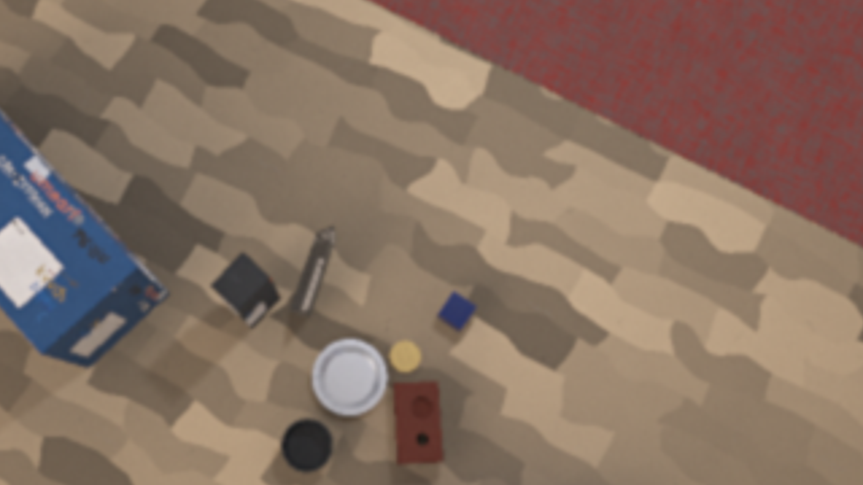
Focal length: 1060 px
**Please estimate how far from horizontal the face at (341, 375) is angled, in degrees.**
1

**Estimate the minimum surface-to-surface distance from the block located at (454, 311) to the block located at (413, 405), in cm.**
4.6

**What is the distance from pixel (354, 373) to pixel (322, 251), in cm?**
10.9

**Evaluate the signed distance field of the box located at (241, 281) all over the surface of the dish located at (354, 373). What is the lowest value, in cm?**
5.7

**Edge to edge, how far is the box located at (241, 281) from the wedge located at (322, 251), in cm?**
1.0

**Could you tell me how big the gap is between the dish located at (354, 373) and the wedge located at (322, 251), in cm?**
3.0

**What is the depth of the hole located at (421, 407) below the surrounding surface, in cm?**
0.6

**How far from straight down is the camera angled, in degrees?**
12

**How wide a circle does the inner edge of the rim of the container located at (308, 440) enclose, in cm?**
3.8

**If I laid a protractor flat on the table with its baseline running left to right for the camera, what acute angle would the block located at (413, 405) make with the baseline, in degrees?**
86

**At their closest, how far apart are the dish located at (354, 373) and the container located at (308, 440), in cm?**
1.3

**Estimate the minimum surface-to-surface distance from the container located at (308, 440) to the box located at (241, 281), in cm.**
8.6

